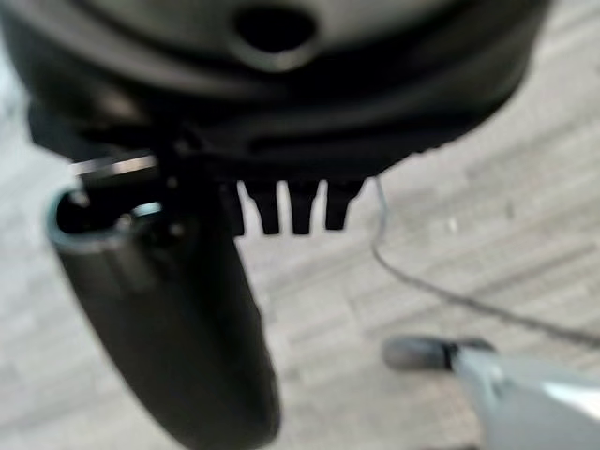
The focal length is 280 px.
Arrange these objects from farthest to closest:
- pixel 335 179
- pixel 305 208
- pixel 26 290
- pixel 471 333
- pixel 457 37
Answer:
1. pixel 26 290
2. pixel 471 333
3. pixel 305 208
4. pixel 335 179
5. pixel 457 37

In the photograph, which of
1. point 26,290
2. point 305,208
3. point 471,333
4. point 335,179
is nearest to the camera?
point 335,179

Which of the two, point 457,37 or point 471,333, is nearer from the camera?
point 457,37

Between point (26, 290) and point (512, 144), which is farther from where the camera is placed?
point (26, 290)

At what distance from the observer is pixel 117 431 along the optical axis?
68.3cm

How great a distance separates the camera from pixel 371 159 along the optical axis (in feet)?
0.200

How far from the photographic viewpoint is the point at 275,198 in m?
0.127

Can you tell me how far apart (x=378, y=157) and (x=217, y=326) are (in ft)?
0.166

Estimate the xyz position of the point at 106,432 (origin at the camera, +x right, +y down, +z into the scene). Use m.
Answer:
(-0.476, 0.488, 0.691)

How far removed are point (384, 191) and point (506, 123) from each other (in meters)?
0.274

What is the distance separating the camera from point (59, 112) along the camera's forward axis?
4.7cm

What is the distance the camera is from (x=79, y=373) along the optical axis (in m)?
0.730

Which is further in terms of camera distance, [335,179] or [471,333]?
[471,333]

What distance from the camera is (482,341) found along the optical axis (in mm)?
520

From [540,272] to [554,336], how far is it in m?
0.112

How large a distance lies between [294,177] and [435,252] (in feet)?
1.865

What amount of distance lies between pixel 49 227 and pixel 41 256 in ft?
3.416

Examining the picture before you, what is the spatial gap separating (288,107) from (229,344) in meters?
0.052

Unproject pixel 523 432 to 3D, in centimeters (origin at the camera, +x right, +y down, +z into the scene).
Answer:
(16.7, 14.8, 20.9)

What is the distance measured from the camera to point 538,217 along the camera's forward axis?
21.22 inches

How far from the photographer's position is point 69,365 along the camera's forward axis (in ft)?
2.434

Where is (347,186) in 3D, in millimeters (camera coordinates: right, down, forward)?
(20, -20, 120)

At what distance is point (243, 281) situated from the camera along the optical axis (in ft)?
0.224
